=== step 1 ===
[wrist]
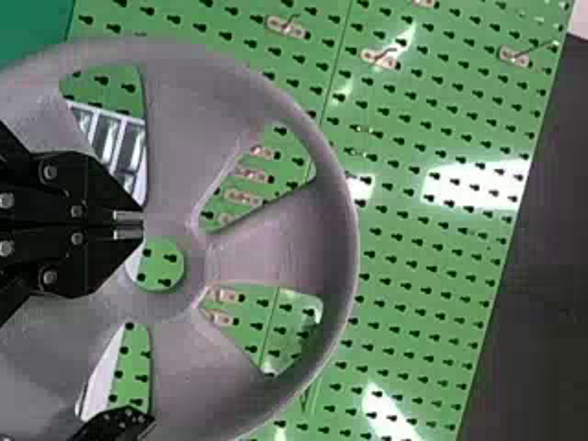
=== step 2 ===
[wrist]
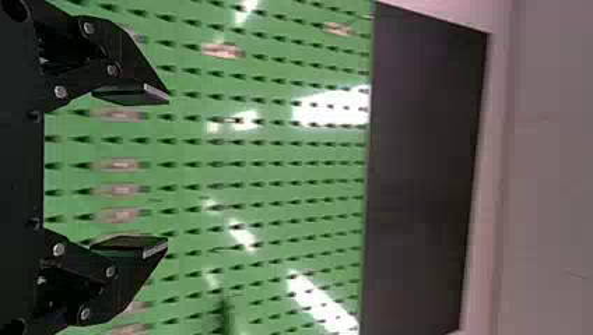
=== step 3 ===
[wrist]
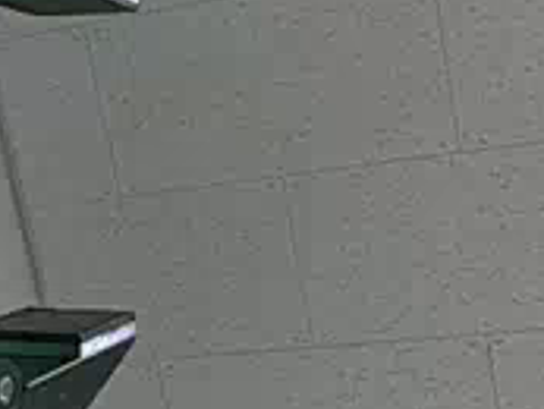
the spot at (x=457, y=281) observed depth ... 106 cm
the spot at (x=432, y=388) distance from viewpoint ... 112 cm
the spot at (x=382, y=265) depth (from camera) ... 110 cm
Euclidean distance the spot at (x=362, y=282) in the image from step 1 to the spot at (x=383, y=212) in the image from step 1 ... 16 cm
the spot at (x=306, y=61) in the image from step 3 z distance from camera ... 107 cm
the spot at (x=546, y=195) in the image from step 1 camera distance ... 96 cm
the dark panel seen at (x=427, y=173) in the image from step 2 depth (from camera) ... 107 cm
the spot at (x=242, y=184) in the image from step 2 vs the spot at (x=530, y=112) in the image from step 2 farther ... the spot at (x=530, y=112) in the image from step 2
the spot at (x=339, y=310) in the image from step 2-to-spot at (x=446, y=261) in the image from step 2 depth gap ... 30 cm
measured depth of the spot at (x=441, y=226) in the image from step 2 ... 113 cm
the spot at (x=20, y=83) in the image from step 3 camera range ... 127 cm
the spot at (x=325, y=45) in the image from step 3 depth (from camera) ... 105 cm
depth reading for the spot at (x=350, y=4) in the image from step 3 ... 102 cm
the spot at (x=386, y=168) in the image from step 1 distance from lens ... 84 cm
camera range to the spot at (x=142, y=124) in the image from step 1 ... 62 cm
